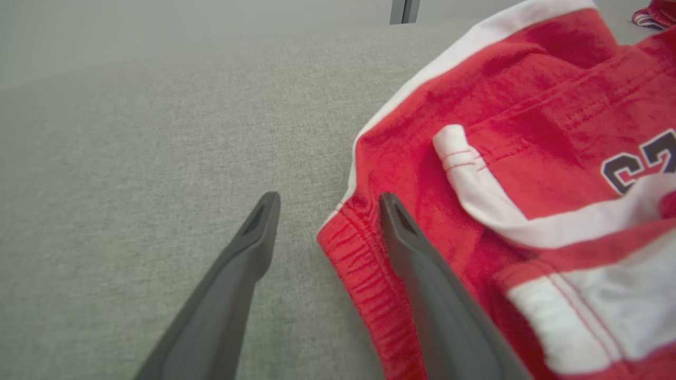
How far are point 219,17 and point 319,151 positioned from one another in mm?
521

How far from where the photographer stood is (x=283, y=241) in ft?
0.392

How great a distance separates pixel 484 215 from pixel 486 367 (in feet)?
0.218

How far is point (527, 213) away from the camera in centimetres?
10.7

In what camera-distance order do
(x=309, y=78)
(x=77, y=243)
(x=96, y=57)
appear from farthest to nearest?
(x=96, y=57)
(x=309, y=78)
(x=77, y=243)

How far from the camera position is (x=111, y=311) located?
10.4 cm

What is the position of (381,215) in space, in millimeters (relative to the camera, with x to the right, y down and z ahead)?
(17, 13, 101)

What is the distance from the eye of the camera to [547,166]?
0.391 ft

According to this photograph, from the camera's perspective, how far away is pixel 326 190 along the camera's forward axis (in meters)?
0.136

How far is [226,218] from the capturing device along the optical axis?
129mm

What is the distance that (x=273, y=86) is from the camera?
8.11 inches

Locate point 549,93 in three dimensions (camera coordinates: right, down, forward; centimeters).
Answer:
(10.5, -4.4, 12.5)

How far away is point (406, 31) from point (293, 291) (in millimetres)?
289

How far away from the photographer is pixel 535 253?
97 mm

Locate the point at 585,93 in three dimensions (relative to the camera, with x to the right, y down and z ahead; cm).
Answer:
(12.0, -4.3, 12.0)

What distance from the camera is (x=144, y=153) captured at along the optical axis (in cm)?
16.2

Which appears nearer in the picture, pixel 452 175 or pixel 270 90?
pixel 452 175

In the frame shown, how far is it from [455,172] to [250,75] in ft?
0.622

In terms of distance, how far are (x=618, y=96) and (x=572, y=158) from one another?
3.7cm

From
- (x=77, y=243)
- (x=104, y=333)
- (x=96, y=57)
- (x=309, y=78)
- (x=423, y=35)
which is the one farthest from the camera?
(x=96, y=57)

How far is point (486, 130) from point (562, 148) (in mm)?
35

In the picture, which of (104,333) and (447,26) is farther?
(447,26)

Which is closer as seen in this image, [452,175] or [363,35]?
[452,175]
